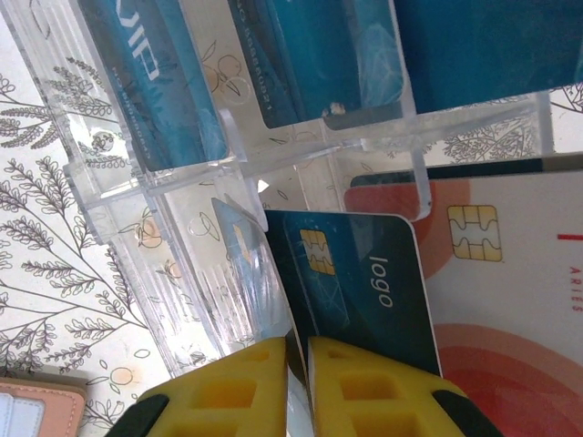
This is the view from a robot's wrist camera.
hey which is further back, pixel x=25, y=315 or pixel x=294, y=355 pixel x=25, y=315
Pixel x=444, y=247 to pixel x=456, y=331, how far? Use cm. Round it. Just the number. 2
Farther one, pixel x=51, y=416 or pixel x=221, y=386? pixel x=51, y=416
